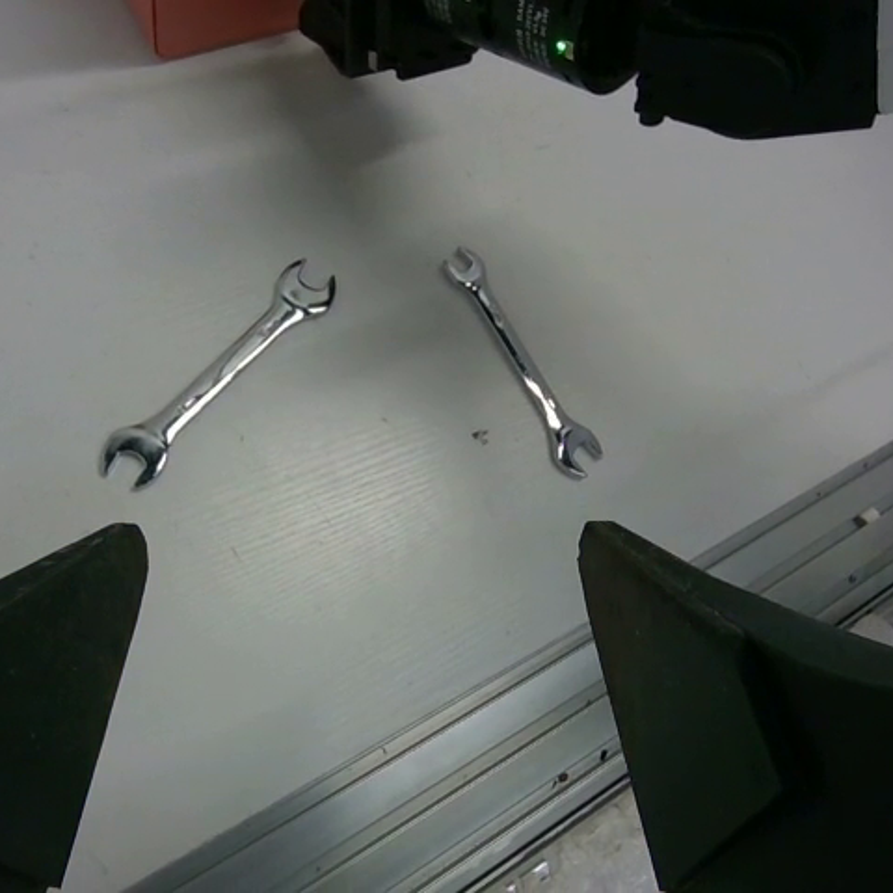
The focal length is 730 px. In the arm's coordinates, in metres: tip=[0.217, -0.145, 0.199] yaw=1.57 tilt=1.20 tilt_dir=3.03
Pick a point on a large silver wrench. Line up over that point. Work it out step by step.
Large silver wrench: pixel (298, 302)
Spot straight below the gripper: (257, 619)
Offset right in the image ≈ 0.014 m
Offset up in the image ≈ 0.167 m
Image right, in the arm's axes = (cos(yaw), sin(yaw)) = (cos(1.57), sin(1.57)) = (0.001, 1.000)
Image up, in the arm's axes = (-sin(yaw), cos(yaw)) = (-1.000, 0.001)
Move = offset right × image right + offset up × image up = 0.014 × (0.001, 1.000) + 0.167 × (-1.000, 0.001) = (-0.167, 0.014) m
New position = tip + move = (0.217, -0.145) + (-0.167, 0.014) = (0.050, -0.131) m
Distance to move = √((-0.167)² + 0.014²) = 0.168 m
Lined up already (within 0.02 m)? 0.168 ≥ 0.02, so no
